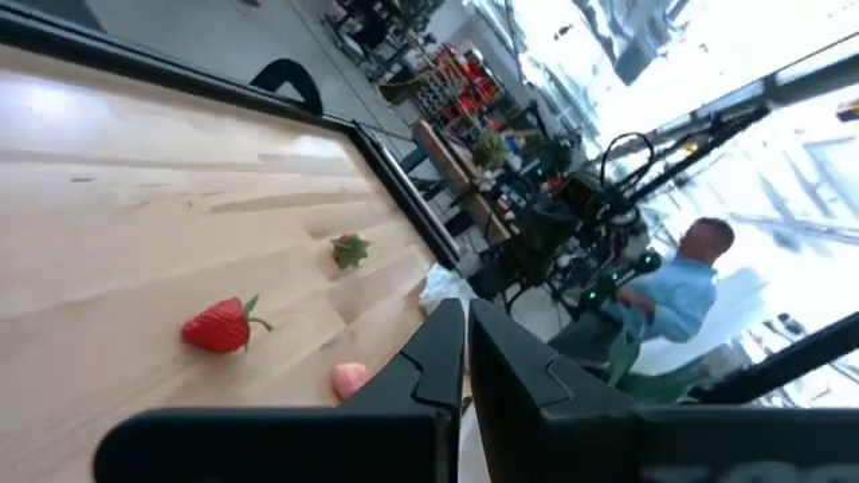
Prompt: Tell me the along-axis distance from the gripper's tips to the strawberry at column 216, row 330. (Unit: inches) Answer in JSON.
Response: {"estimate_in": 5.1}

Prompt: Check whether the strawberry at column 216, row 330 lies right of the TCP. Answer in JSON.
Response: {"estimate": false}

